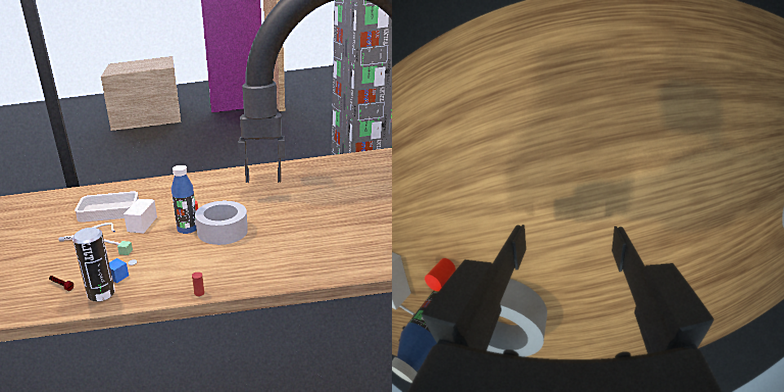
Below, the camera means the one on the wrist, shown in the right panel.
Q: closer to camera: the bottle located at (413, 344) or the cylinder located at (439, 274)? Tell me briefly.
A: The bottle is nearer the lens.
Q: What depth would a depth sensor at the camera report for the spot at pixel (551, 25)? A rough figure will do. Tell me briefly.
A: The depth is 0.16 meters.
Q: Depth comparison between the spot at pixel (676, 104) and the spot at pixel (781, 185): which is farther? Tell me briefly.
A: The spot at pixel (781, 185) is farther.
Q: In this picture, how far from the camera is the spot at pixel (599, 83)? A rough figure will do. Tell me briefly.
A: I'd estimate 0.18 meters.
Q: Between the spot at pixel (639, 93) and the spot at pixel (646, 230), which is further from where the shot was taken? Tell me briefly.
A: The spot at pixel (646, 230).
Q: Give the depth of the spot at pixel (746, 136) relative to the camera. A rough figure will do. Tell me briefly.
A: 0.21 meters or so.
